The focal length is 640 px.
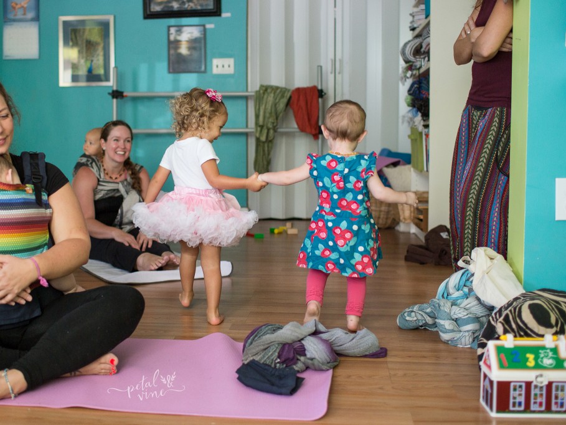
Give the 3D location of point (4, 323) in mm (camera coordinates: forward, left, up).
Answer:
(1519, 667, -265)

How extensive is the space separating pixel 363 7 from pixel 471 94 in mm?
3114

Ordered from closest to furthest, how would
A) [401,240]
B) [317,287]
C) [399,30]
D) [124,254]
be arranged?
[317,287] < [124,254] < [401,240] < [399,30]

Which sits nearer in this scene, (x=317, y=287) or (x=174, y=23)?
(x=317, y=287)

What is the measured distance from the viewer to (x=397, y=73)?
5064 millimetres

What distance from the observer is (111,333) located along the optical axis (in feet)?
5.02

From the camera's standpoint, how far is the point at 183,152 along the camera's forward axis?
217cm

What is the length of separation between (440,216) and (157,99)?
2.62 m

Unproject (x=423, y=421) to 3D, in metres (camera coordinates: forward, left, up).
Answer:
(1.34, -0.29, -0.43)

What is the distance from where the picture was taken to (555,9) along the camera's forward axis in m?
1.66

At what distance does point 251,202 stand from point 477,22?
337cm

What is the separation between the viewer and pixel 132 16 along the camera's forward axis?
5112mm

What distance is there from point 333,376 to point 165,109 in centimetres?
388

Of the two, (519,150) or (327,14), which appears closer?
(519,150)

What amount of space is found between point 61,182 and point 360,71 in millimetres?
3814

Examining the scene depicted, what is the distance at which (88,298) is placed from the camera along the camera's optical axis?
158 centimetres

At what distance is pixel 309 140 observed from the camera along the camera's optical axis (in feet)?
17.0

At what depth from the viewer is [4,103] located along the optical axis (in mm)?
1542

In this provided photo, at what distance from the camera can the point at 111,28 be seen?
511 cm

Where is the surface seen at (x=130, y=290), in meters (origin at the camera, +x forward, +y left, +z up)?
(1.60, 0.38, -0.19)

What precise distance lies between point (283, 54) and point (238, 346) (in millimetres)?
3665

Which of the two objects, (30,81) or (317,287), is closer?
(317,287)

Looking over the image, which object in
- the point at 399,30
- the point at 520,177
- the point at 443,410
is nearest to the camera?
the point at 443,410
